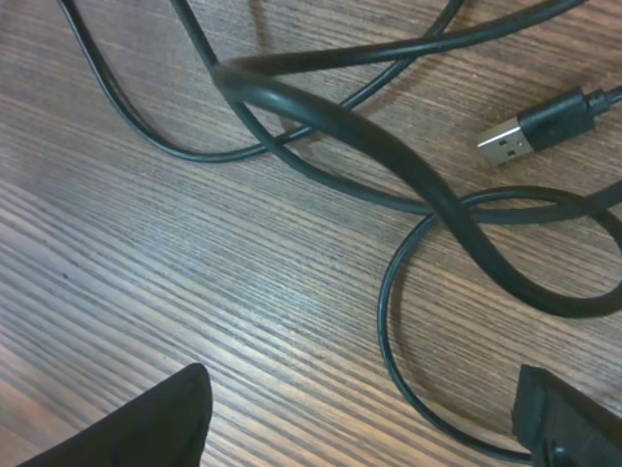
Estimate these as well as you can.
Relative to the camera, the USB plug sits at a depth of four inches.
